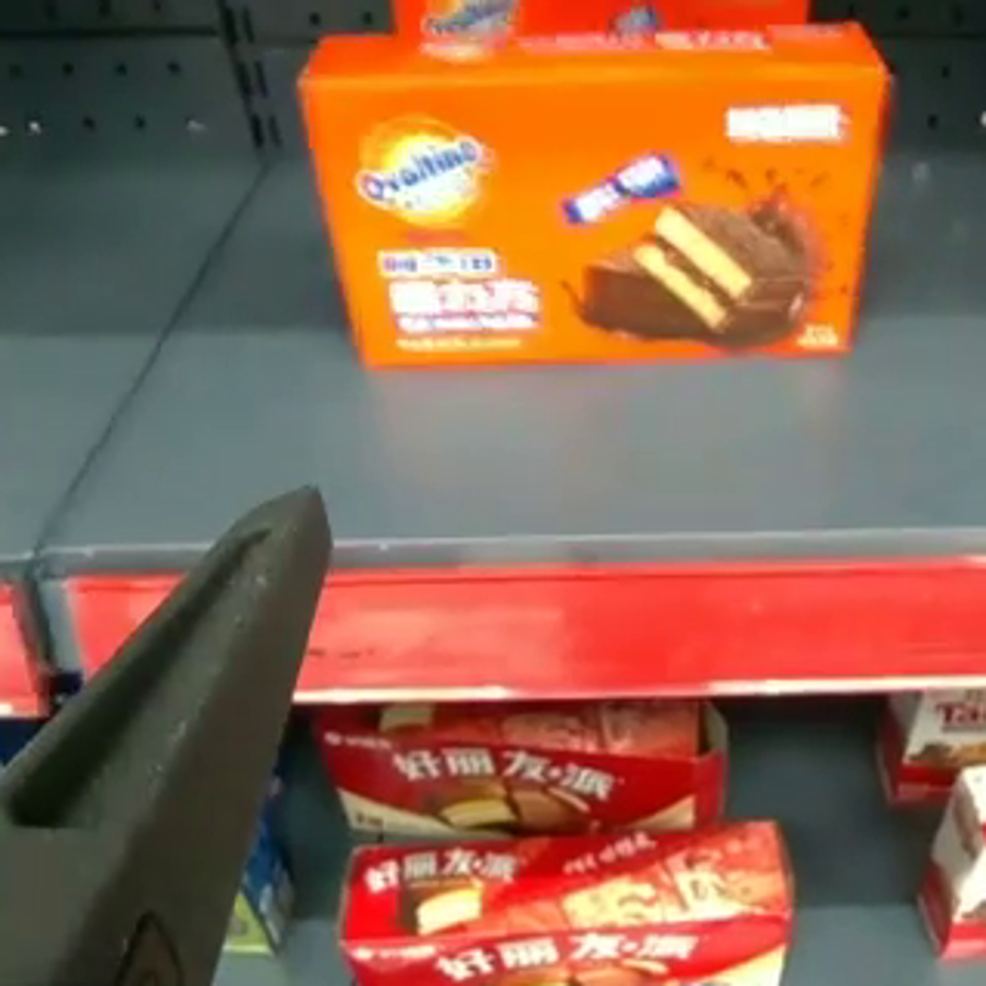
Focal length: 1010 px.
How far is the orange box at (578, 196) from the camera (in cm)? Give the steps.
True size: about 17.9 cm
Edges: (325, 203), (872, 189)
Apparent size = sqrt((872 - 325)^2 + (203 - 189)^2) = 547 px
Distance from the camera = focal length * true size / apparent size = 1010 * 17.9 / 547 = 33.1 cm
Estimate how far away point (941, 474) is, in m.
0.32
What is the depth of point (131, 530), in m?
0.30
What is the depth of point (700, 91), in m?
0.31
